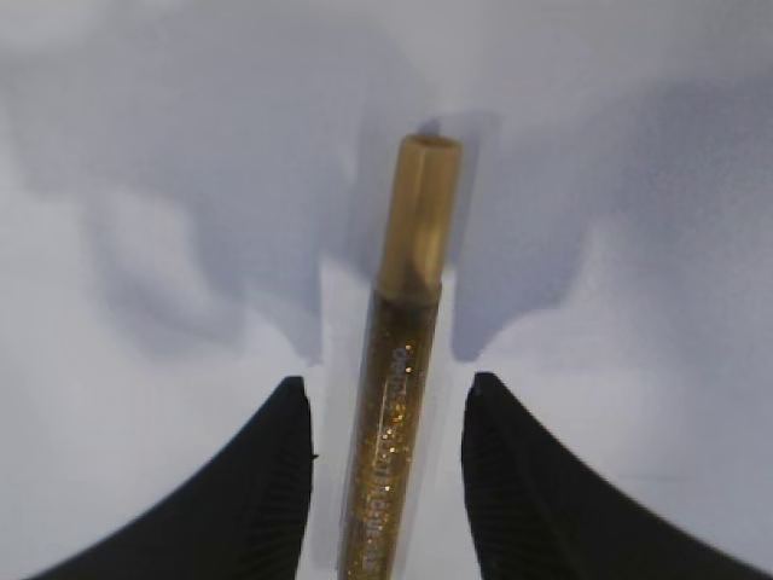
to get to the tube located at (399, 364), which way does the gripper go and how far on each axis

Right by 0.1 inches, up by 0.1 inches, forward by 0.2 inches

